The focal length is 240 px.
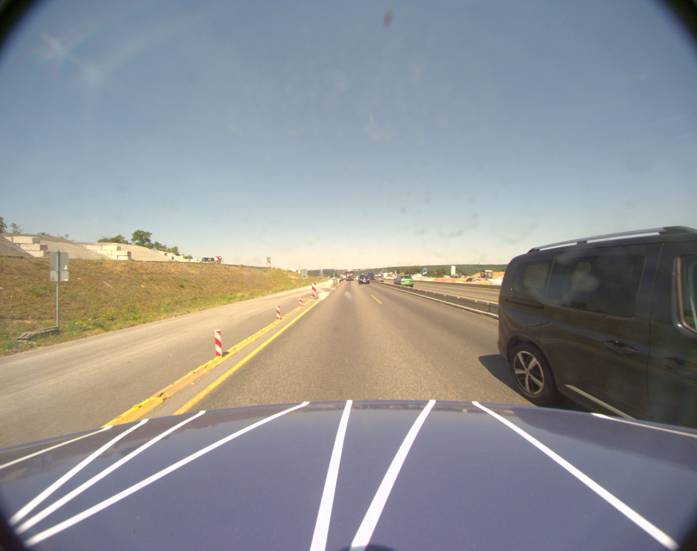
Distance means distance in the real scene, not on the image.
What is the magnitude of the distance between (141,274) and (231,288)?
8.73m

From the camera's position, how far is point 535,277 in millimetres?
2827

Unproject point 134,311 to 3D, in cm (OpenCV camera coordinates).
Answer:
(-1095, 168, 1244)

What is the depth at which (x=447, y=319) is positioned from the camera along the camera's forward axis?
8845 millimetres

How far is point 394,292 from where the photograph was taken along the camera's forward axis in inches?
897

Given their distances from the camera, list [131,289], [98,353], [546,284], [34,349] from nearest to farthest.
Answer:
[546,284] < [98,353] < [34,349] < [131,289]

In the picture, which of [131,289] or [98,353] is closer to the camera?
[98,353]

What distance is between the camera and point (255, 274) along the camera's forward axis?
37.5 metres

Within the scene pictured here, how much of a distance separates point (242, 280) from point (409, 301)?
22805 millimetres

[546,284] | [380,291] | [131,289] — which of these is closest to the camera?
[546,284]

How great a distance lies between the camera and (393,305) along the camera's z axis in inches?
518

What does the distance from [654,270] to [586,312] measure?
1.16 meters

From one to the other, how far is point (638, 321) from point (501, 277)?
4.74 ft

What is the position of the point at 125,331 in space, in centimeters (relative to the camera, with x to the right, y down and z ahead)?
(-837, 200, 913)

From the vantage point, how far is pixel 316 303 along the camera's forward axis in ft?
50.1

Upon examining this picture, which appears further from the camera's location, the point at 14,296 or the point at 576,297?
the point at 14,296

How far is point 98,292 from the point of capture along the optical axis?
1241 centimetres

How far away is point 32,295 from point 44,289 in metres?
0.68

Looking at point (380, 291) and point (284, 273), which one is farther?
point (284, 273)

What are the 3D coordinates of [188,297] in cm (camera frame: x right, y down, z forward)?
(-1156, 141, 1759)

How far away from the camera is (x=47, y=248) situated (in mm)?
22840

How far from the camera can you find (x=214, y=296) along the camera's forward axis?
2027cm

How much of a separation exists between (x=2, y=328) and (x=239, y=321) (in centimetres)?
725
